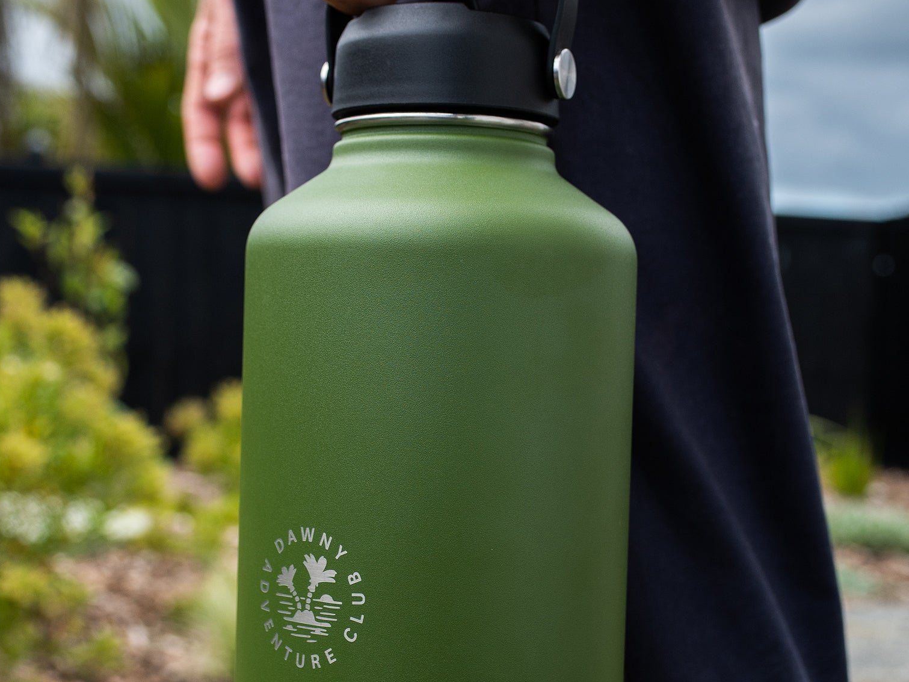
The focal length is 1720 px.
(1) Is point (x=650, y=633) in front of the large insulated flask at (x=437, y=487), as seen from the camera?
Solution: no
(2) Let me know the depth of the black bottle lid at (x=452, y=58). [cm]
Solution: Maybe 53.7 cm.
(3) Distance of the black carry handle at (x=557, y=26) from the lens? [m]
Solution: Somewhere near 0.549 m.
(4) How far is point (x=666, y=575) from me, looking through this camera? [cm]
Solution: That's 60.8 cm.
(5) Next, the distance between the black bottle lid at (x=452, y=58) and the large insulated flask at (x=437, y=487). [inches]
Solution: It's about 5.3 in.
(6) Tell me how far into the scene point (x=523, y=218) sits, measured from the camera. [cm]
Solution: About 51.4 cm from the camera.
